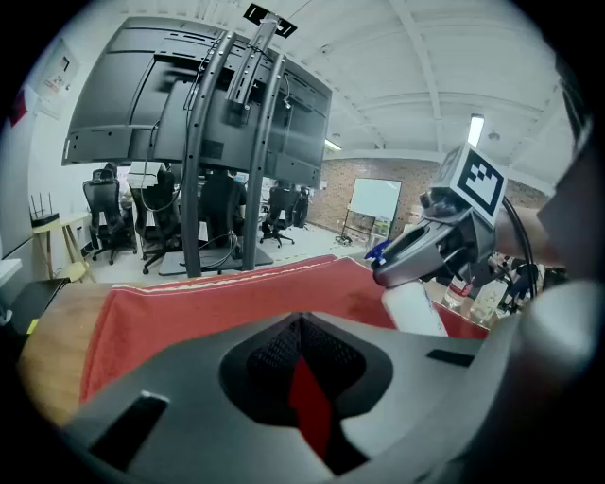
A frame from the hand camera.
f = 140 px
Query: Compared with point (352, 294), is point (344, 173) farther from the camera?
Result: yep
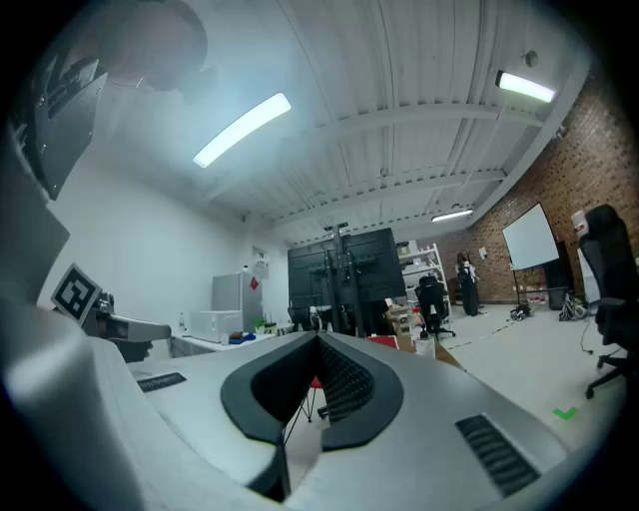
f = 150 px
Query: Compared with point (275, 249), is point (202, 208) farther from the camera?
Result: nope
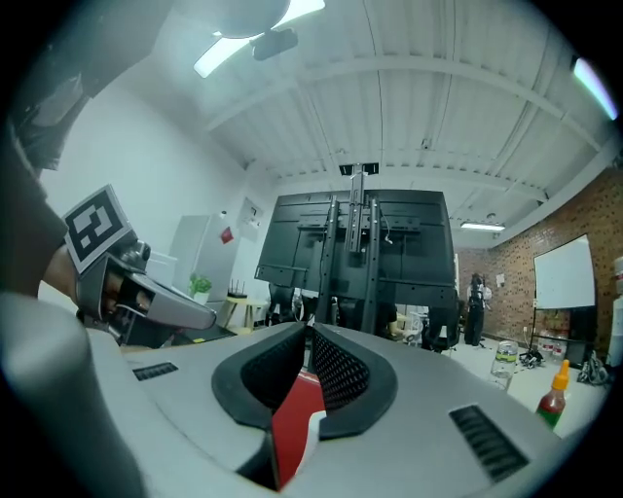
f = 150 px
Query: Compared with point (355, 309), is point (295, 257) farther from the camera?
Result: nope
